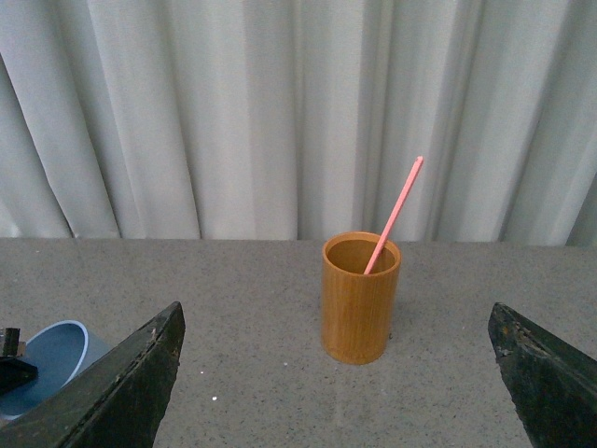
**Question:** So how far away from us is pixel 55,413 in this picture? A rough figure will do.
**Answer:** Approximately 0.06 meters

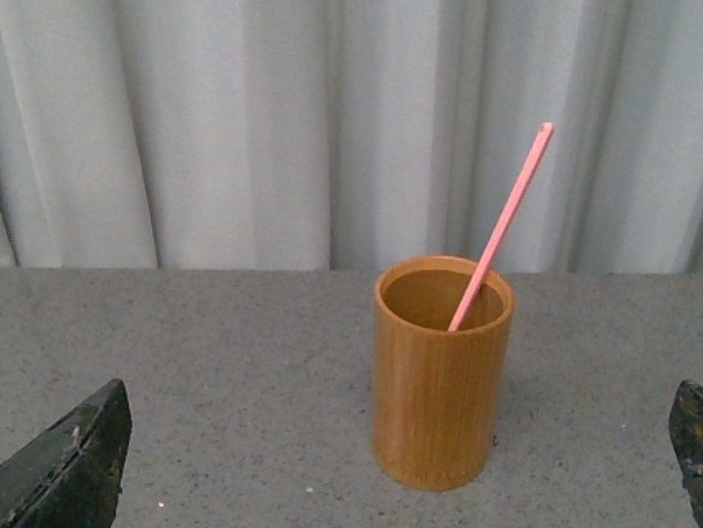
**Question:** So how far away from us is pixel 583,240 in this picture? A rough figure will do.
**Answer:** Approximately 0.71 meters

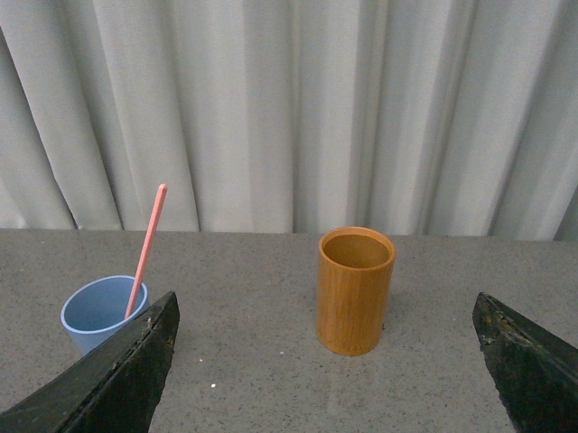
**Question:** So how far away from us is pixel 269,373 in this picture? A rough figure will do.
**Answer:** Approximately 0.40 meters

